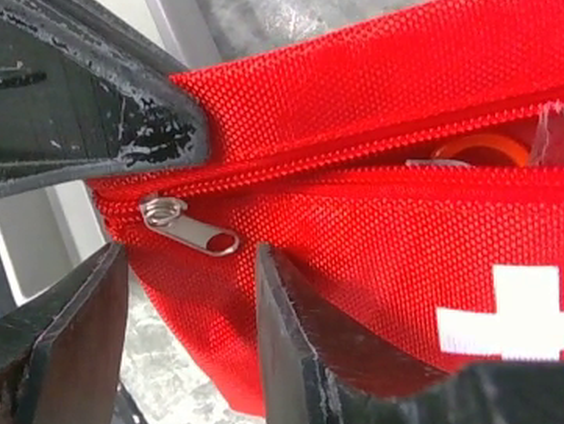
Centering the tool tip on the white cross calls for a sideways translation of 7.2 cm to the right.
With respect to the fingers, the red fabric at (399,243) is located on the right.
